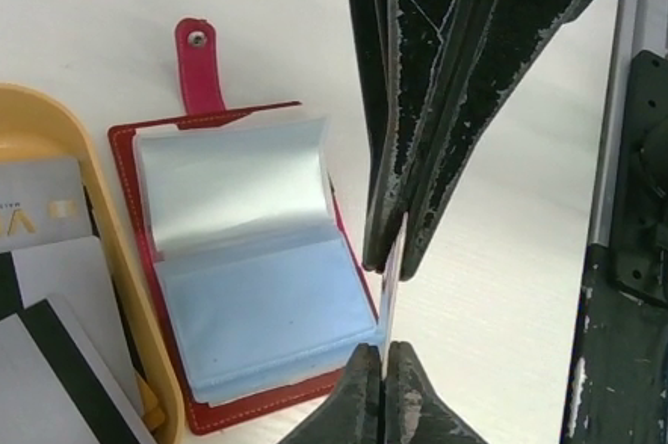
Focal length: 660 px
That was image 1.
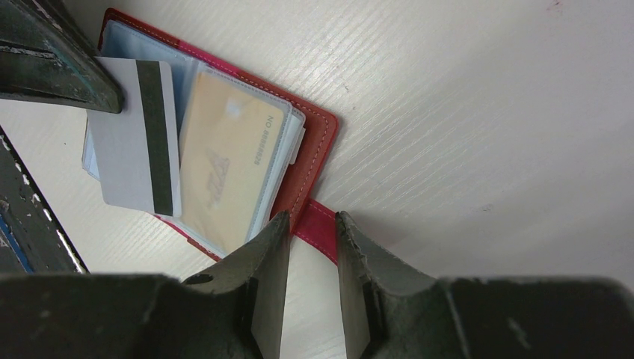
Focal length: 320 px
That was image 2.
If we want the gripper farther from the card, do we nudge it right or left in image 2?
Right

